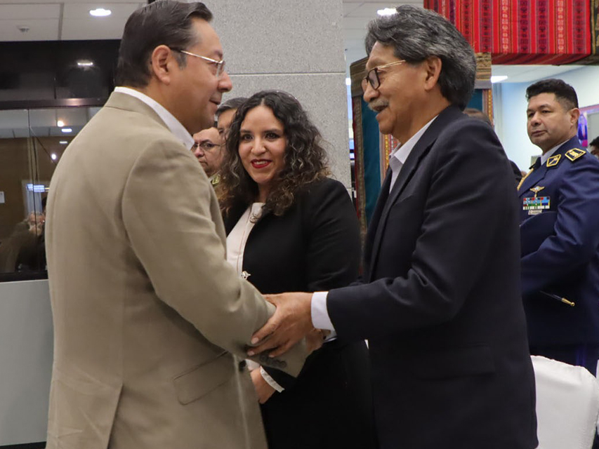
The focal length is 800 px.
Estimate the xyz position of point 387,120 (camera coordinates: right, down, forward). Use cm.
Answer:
(17, -20, 157)

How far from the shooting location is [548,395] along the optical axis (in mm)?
1980

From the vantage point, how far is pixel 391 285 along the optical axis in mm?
1385

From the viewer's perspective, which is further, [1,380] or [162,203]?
[1,380]

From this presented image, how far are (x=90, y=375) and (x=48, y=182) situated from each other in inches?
88.9

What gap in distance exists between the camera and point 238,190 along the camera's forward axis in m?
2.23

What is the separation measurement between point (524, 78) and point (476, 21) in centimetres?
784

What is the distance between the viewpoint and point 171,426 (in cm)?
132

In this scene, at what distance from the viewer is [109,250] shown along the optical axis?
4.19ft

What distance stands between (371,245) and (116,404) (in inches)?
22.7

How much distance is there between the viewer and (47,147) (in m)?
3.40

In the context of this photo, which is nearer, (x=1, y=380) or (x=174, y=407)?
(x=174, y=407)

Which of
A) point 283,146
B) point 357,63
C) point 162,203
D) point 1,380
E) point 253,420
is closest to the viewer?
point 162,203

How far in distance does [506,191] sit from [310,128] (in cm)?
92

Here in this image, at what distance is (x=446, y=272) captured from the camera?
1.34 meters

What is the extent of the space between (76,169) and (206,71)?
1.06ft

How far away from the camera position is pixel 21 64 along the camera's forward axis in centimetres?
945

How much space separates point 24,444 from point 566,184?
2.44 m

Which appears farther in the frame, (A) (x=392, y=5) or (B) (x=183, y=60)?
(A) (x=392, y=5)

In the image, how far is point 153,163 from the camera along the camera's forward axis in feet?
4.12

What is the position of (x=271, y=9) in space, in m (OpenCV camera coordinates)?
(-0.13, -0.97, 3.62)

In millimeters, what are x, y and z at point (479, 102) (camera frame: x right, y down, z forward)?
(1039, -702, 4600)

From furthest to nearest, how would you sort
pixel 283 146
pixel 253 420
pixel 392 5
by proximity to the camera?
pixel 392 5
pixel 283 146
pixel 253 420
